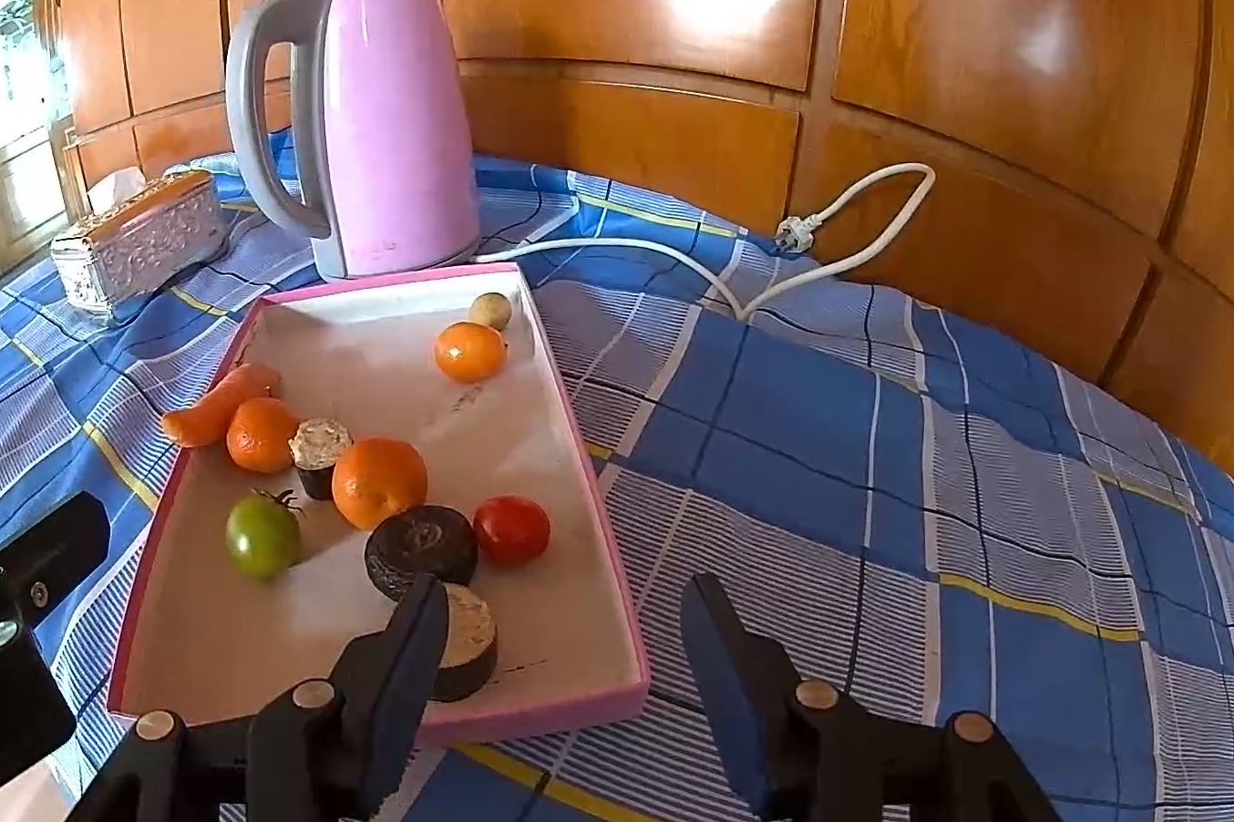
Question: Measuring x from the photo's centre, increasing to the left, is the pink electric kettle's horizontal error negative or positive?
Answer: Positive

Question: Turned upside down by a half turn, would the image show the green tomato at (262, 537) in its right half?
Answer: Yes

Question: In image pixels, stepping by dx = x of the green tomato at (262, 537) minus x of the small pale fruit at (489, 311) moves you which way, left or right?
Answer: Left

